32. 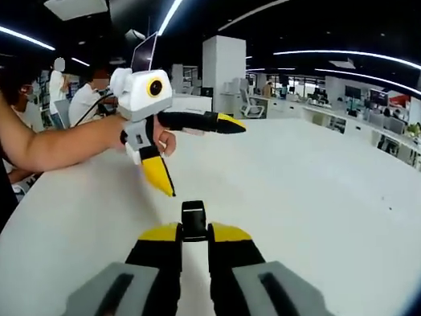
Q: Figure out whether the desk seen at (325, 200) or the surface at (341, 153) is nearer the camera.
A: desk seen at (325, 200)
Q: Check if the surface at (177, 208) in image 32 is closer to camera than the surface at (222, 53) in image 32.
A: yes
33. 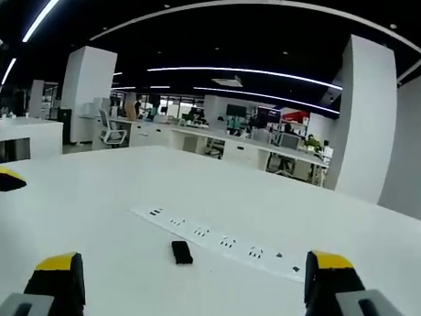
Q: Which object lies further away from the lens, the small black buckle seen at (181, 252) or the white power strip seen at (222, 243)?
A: white power strip
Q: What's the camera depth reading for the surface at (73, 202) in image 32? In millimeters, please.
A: 186
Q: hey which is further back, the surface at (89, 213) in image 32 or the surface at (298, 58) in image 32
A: surface at (298, 58) in image 32
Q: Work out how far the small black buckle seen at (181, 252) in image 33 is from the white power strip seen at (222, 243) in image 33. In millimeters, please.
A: 66
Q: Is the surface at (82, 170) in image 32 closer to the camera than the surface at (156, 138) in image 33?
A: yes
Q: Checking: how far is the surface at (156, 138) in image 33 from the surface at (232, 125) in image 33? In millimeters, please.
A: 2732
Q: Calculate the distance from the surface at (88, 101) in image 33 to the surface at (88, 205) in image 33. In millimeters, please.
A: 4769
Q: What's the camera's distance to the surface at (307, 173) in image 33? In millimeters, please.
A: 4068
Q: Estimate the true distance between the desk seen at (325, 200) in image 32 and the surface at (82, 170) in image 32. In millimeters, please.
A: 452
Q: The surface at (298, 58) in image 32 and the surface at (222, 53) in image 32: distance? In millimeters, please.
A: 2632
